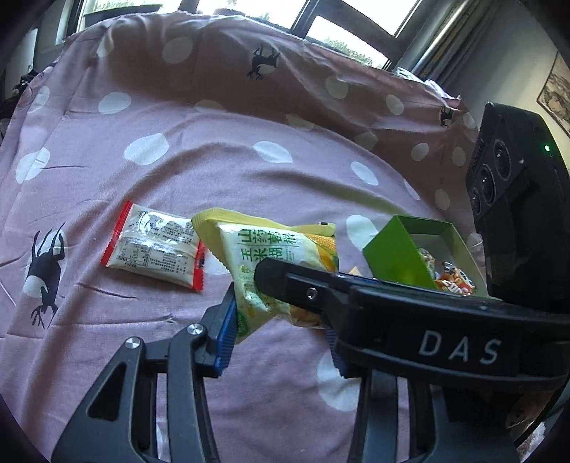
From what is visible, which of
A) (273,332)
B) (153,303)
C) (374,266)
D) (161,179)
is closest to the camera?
(153,303)

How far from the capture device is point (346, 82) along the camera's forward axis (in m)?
0.458

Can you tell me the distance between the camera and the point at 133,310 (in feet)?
0.439

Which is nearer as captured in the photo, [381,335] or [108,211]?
[381,335]

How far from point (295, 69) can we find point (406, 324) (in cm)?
53.6

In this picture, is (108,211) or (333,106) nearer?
(108,211)

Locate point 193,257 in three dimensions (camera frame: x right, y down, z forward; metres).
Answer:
(-0.079, 0.021, 0.176)

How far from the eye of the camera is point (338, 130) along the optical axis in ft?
1.590

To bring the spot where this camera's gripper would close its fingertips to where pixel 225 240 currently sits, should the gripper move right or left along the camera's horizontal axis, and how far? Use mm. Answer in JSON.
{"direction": "left", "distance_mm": 30}

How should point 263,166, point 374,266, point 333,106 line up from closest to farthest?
point 374,266 < point 263,166 < point 333,106

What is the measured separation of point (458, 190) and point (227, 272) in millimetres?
781

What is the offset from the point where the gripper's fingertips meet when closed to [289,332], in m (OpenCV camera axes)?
(0.004, 0.051, 0.045)

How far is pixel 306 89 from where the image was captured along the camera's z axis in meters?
0.422

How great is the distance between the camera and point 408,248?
20.9 centimetres

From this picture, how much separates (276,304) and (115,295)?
13.6 centimetres

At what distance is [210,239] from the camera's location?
113 mm

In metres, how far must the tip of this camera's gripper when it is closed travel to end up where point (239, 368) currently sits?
0.077

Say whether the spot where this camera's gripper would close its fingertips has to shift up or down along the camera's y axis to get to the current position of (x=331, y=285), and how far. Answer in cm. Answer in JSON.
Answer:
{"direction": "up", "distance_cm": 1.7}

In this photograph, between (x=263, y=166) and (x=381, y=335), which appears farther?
(x=263, y=166)

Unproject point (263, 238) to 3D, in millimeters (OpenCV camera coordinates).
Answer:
(-11, 3, 114)

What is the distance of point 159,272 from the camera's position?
15.4cm

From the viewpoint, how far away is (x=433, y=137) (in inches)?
20.18

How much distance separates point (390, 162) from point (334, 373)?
0.561m

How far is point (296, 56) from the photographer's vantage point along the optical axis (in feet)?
1.289

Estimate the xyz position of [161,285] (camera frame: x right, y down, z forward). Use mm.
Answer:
(-102, 43, 156)

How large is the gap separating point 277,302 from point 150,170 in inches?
8.35

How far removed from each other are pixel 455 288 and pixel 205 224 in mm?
292
